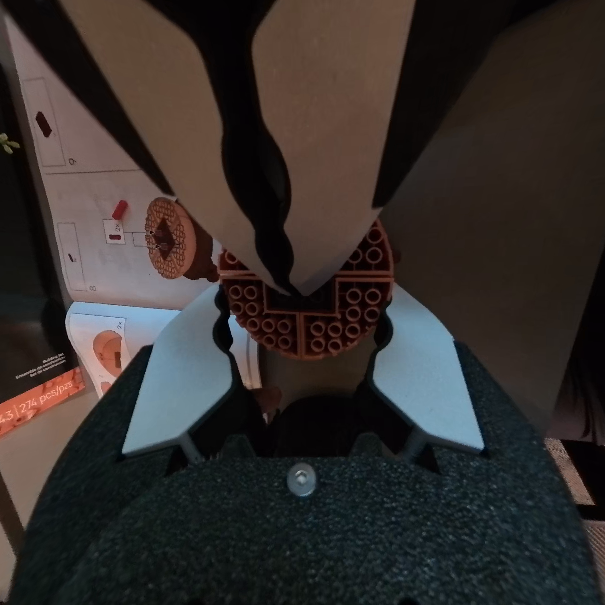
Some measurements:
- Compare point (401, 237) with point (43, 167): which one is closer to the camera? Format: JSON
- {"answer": "point (401, 237)"}
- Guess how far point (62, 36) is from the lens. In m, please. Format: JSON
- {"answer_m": 0.048}
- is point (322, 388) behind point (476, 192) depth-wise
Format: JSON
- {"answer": true}
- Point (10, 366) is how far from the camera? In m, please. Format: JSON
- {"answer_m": 0.195}
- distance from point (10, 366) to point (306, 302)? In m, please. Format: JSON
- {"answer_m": 0.243}
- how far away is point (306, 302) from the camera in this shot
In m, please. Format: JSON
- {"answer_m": 0.118}
